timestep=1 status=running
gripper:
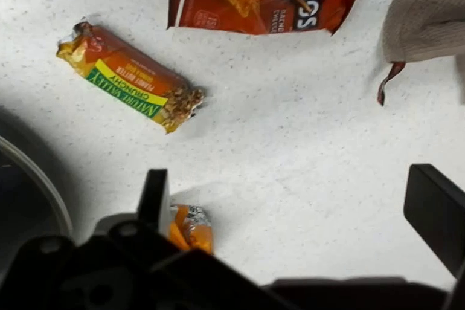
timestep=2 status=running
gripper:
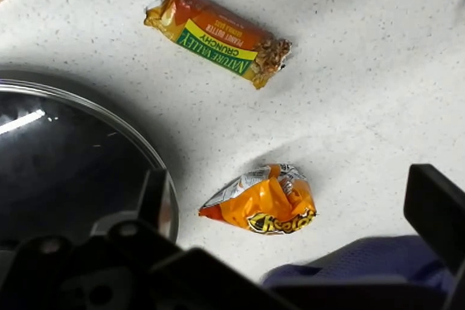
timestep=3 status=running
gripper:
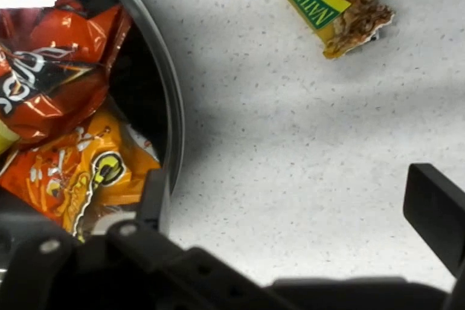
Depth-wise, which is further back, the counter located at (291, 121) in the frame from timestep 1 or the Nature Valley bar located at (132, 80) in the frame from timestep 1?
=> Of the counter located at (291, 121) in the frame from timestep 1 and the Nature Valley bar located at (132, 80) in the frame from timestep 1, the more distant from the viewpoint is the counter.
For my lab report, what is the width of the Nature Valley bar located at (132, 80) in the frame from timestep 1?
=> The width of the Nature Valley bar located at (132, 80) in the frame from timestep 1 is 4.3 centimeters.
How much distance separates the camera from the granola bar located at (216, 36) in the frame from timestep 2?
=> Relative to the camera, the granola bar located at (216, 36) in the frame from timestep 2 sits at a depth of 34.9 centimeters.
